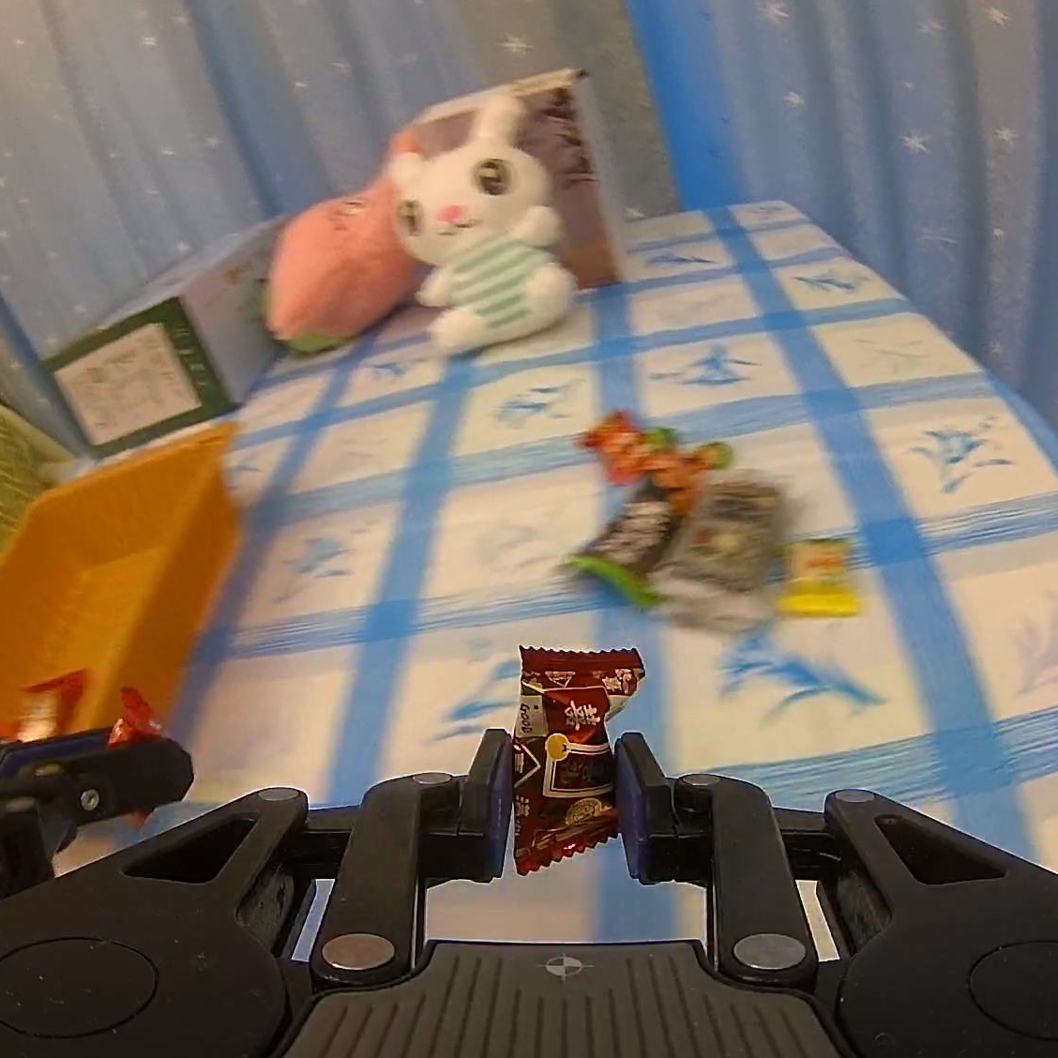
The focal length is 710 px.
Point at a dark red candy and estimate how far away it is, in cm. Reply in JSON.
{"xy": [569, 759], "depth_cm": 13.5}
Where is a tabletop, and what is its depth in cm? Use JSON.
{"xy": [940, 589], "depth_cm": 26.2}
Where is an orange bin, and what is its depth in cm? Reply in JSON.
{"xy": [95, 571], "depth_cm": 45.4}
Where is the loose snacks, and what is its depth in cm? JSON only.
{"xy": [706, 522], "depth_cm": 29.7}
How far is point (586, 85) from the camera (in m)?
0.48
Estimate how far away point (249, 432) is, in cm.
53.8
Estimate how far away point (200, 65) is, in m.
0.64
